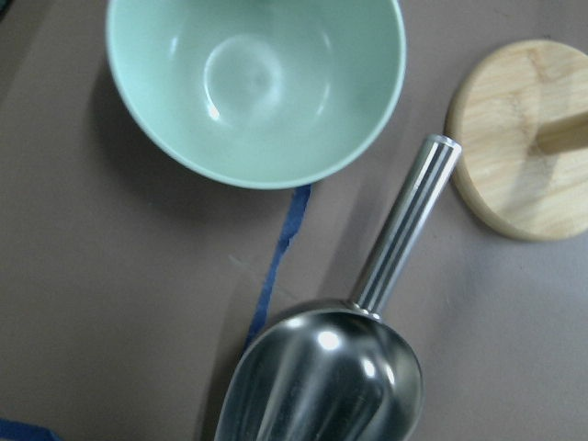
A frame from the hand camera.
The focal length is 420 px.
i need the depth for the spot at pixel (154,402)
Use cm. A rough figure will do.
It's 23 centimetres away.
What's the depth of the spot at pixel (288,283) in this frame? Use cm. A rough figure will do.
Maybe 25 centimetres.
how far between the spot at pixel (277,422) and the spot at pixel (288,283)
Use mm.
roughly 73 millimetres
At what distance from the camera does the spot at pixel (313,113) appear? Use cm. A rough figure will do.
The camera is 24 centimetres from the spot at pixel (313,113).
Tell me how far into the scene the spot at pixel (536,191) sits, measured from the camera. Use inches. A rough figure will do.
That's 11 inches.
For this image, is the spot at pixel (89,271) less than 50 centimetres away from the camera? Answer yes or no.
Yes.
